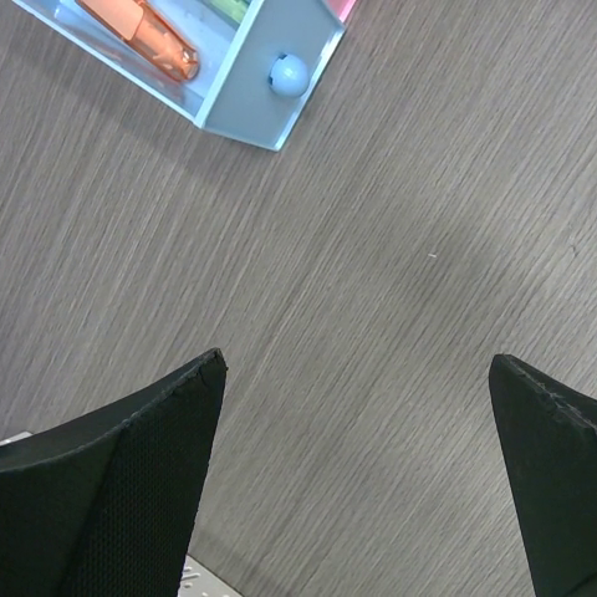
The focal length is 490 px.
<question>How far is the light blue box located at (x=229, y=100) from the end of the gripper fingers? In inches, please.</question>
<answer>5.1</answer>
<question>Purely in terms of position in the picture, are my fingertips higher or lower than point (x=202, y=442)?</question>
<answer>higher</answer>
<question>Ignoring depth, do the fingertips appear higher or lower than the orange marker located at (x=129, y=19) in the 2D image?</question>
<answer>lower</answer>
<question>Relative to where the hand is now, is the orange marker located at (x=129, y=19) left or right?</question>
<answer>left</answer>
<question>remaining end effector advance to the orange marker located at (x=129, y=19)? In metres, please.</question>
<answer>0.203</answer>
